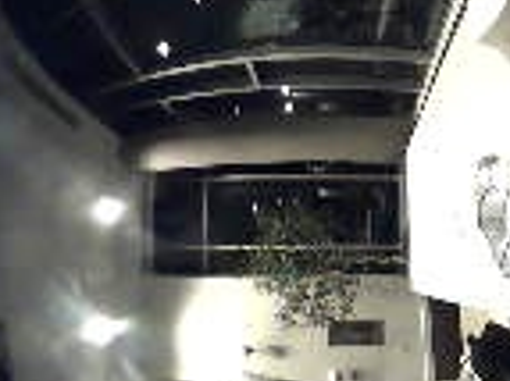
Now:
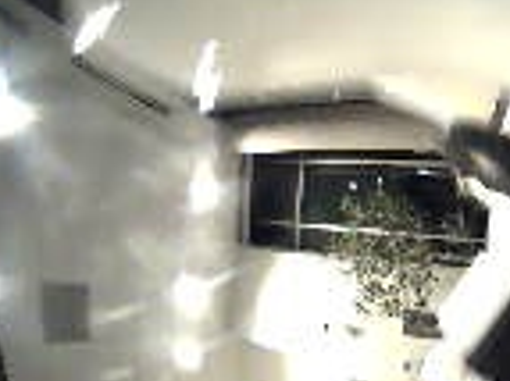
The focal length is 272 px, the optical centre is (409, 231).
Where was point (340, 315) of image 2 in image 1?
[262, 335]
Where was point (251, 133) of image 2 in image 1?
[154, 149]
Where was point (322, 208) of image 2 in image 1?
[228, 229]
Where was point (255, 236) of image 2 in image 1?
[160, 265]
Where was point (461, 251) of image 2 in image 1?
[375, 258]
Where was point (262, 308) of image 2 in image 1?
[177, 341]
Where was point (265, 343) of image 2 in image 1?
[187, 379]
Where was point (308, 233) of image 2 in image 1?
[217, 255]
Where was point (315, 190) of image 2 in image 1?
[219, 211]
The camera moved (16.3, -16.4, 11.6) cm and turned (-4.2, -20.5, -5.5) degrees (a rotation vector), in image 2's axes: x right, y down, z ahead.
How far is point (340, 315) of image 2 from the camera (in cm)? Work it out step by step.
Same point in image 1: (262, 335)
Lens distortion: too large to triangulate
Depth ≈ 339.7 cm
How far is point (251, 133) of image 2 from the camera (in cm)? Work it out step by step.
Same point in image 1: (154, 149)
Lens distortion: too large to triangulate
Depth ≈ 318.4 cm
